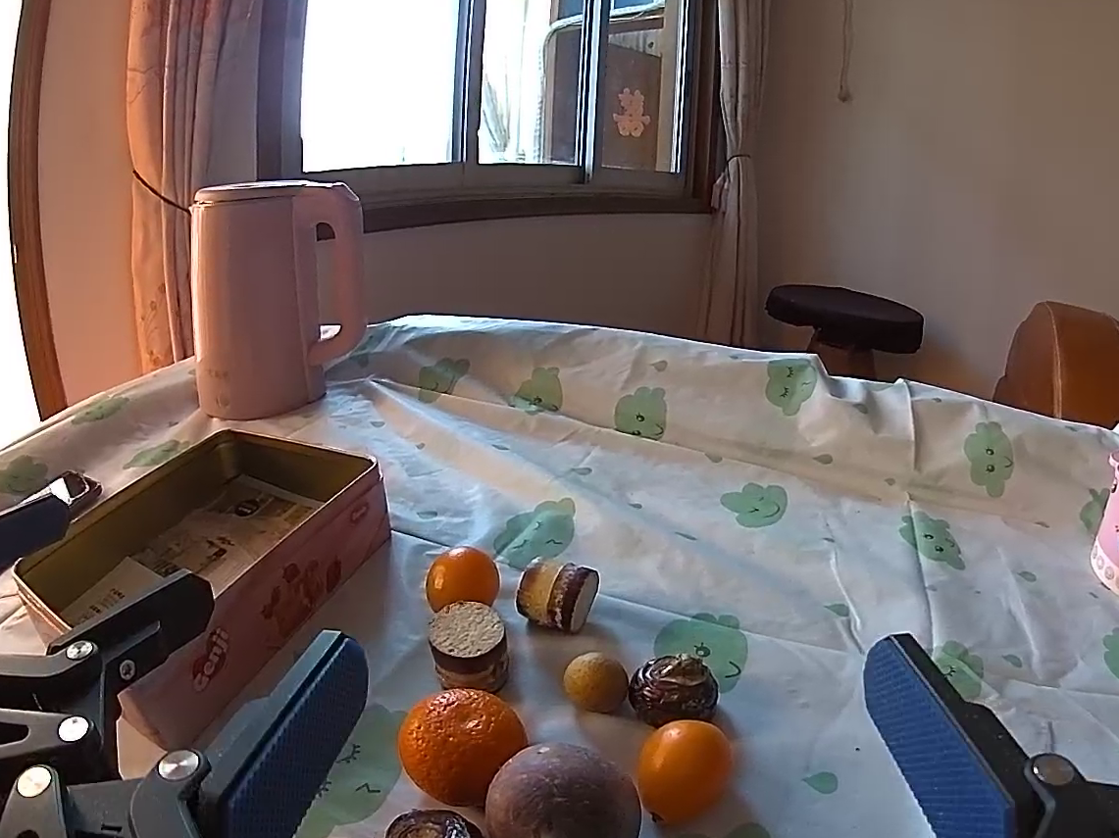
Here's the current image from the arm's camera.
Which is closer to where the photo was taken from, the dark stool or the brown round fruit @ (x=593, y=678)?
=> the brown round fruit
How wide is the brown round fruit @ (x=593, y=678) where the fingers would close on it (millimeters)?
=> about 26 millimeters
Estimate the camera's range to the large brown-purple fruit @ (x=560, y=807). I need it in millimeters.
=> about 153 millimeters
